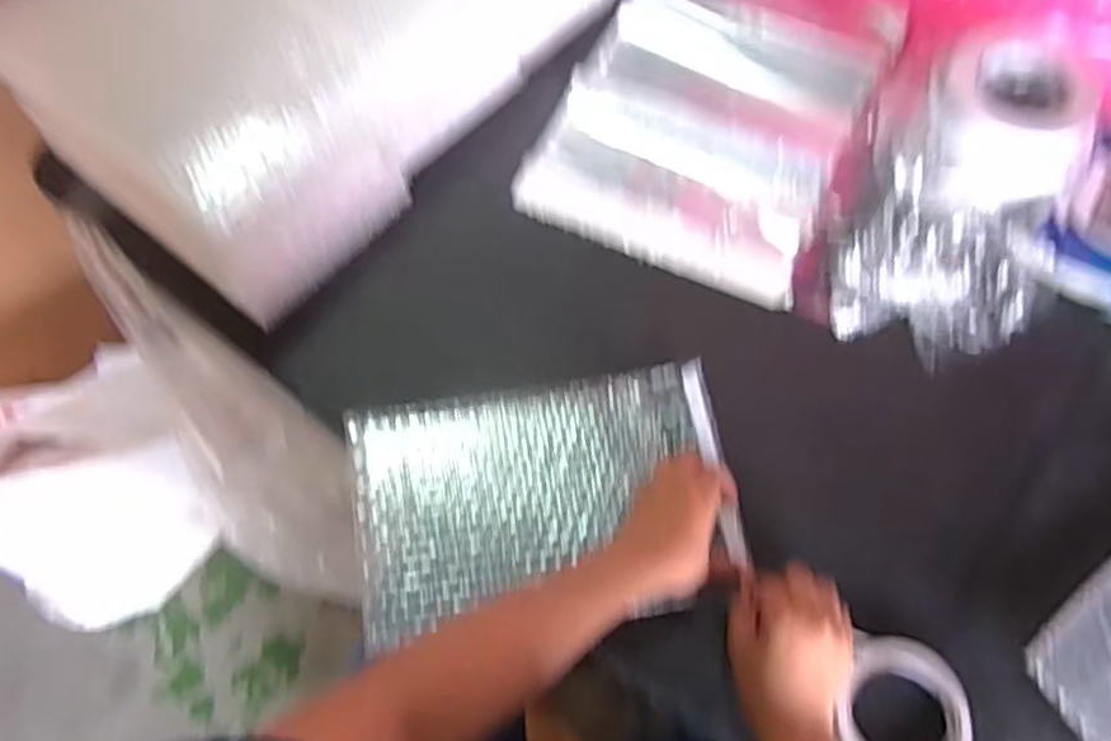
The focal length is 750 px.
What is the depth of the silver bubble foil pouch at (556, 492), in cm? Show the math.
Endpoints: (356, 520), (721, 464)
Physical size ≈ 29.7 cm
Apparent size = √((721 − 356)² + (520 − 464)²) = 369 px
Distance = focal length × physical size / apparent size = 750 × 29.7 / 369 = 60.4 cm
